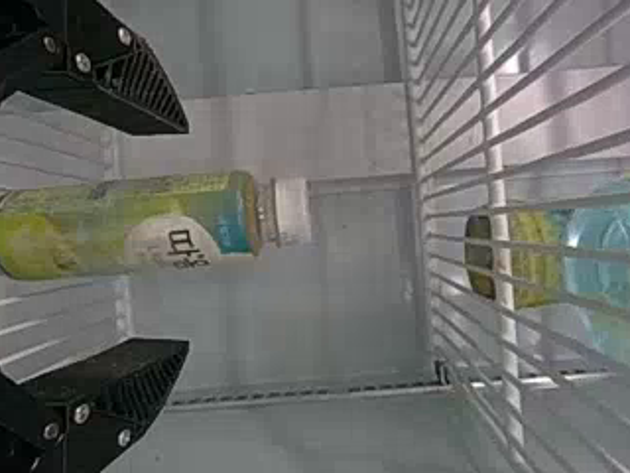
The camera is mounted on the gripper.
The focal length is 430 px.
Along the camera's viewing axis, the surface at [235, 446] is 303 millimeters out.
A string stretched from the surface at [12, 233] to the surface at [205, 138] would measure 190 millimeters.
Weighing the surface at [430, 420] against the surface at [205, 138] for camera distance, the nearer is the surface at [430, 420].
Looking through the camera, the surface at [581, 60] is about 398 millimeters away.
